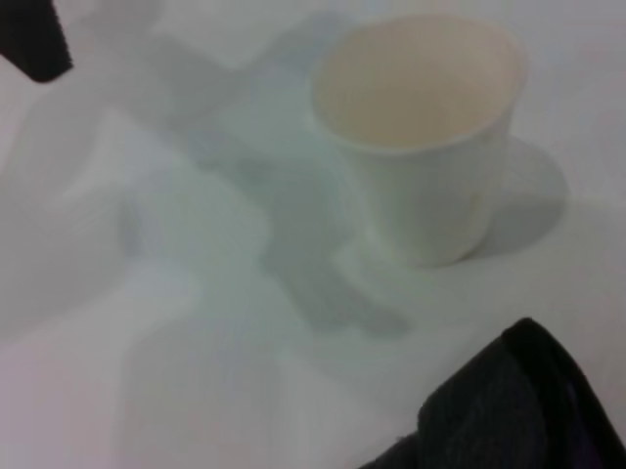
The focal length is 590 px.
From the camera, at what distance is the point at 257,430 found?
23.8 centimetres

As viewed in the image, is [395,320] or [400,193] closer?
[400,193]

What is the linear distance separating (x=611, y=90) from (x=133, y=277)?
0.256 metres

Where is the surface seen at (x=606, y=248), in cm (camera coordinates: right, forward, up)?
(12.0, 24.9, -0.5)

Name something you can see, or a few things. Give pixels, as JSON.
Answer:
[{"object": "paper cup", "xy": [421, 128]}]

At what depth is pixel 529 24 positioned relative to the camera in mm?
338

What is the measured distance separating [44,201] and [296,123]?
0.154m

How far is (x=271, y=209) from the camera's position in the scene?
0.995ft

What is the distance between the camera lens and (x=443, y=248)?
0.829 feet

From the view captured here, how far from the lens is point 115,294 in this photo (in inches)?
11.62

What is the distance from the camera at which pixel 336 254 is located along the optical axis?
27.8cm

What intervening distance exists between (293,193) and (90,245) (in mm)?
113

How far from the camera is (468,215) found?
0.783 ft

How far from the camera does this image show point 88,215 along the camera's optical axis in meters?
0.332

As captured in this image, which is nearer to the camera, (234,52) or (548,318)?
(548,318)

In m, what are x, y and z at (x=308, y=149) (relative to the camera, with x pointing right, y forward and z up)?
(-0.006, 0.322, 0.047)

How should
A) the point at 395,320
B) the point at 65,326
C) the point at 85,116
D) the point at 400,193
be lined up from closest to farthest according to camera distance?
1. the point at 400,193
2. the point at 395,320
3. the point at 65,326
4. the point at 85,116

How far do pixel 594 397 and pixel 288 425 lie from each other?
0.373 ft
